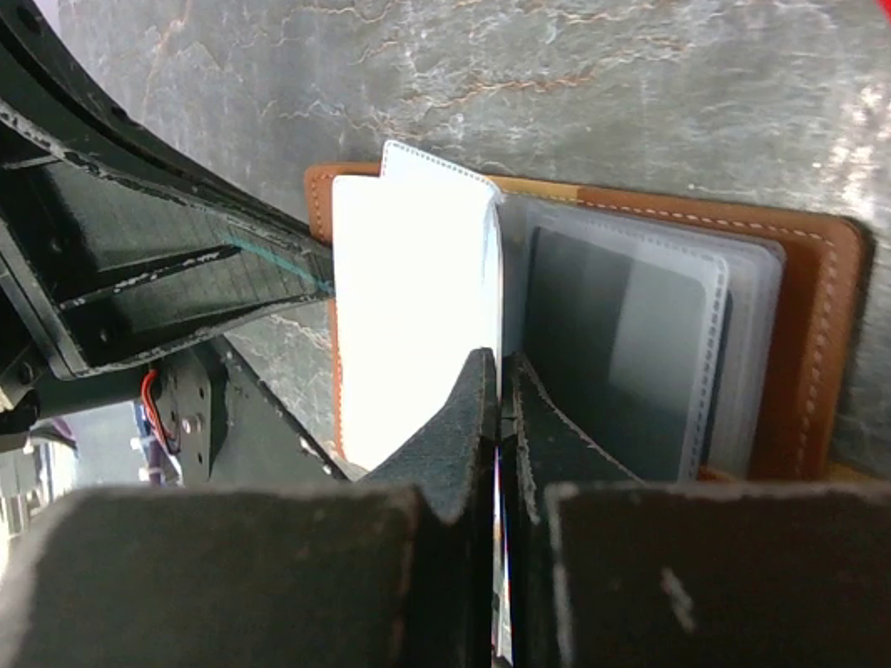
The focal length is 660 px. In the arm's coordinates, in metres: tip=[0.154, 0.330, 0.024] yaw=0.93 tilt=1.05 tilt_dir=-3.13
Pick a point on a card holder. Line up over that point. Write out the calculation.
Card holder: pixel (821, 244)
Going straight down, the gripper lands at: (545, 355)
Error right in the picture ≈ 0.065 m
Error up in the picture ≈ 0.030 m
Picture right, in the arm's axes = (cos(yaw), sin(yaw)) = (cos(0.93), sin(0.93)) = (0.598, 0.802)
Picture up, in the arm's axes = (-sin(yaw), cos(yaw)) = (-0.802, 0.598)
Move = error right × picture right + error up × picture up = 0.065 × (0.598, 0.802) + 0.030 × (-0.802, 0.598) = (0.015, 0.070) m
New position = tip + move = (0.154, 0.330) + (0.015, 0.070) = (0.169, 0.400) m
Distance to move = √(0.015² + 0.070²) = 0.072 m
Lined up before moving (within 0.02 m)? 0.072 ≥ 0.02, so no
